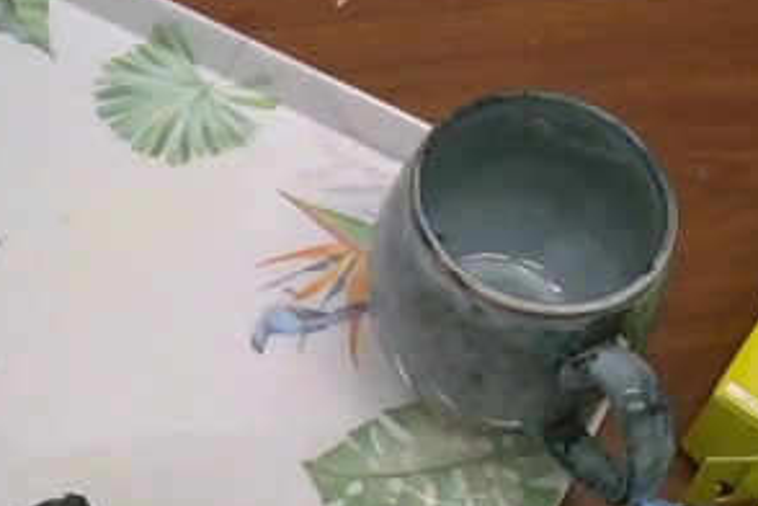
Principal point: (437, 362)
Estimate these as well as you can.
<question>pos of the grey mug relative to cam, x right, y down, z forward, in cm</question>
<answer>(3.2, -4.7, 36.0)</answer>
